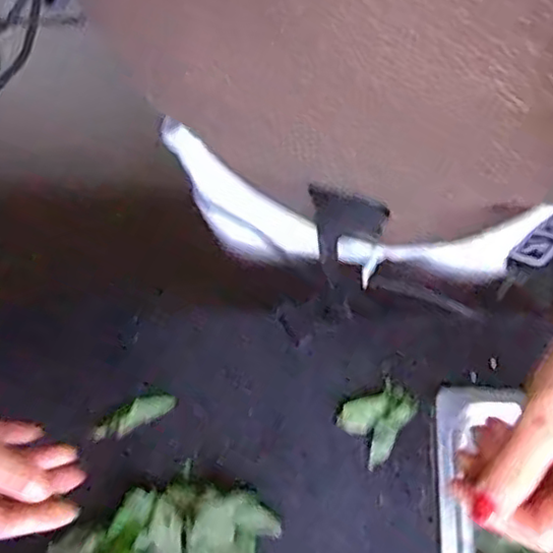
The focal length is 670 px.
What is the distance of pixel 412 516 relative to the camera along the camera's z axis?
505 millimetres

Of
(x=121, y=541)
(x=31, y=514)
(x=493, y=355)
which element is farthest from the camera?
(x=493, y=355)

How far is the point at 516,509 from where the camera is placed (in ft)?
0.981

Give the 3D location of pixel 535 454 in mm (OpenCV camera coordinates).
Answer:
(112, 77, 292)

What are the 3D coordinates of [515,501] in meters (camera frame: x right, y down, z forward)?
(0.105, 0.099, 0.296)

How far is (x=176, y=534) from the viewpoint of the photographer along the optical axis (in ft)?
1.602

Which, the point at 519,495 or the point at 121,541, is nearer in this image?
the point at 519,495

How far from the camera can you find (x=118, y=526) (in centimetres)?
48.8

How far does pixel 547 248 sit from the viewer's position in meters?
0.329

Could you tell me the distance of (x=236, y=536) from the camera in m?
0.496

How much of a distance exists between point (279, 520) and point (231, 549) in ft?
0.133

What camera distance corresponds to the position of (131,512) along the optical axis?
1.615 ft

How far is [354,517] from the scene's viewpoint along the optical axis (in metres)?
0.511

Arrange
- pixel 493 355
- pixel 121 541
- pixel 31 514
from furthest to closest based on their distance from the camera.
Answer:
pixel 493 355 > pixel 121 541 > pixel 31 514

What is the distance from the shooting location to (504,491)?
0.969 feet

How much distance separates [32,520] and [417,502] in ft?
0.918

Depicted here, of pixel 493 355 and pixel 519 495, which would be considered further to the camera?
pixel 493 355

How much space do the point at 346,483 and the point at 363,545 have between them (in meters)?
0.046

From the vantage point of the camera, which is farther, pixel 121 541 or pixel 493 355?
pixel 493 355

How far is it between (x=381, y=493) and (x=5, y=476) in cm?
28.4

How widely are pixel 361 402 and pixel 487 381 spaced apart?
0.330 ft

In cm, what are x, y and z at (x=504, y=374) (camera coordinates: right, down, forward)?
(17.9, 7.7, 52.7)
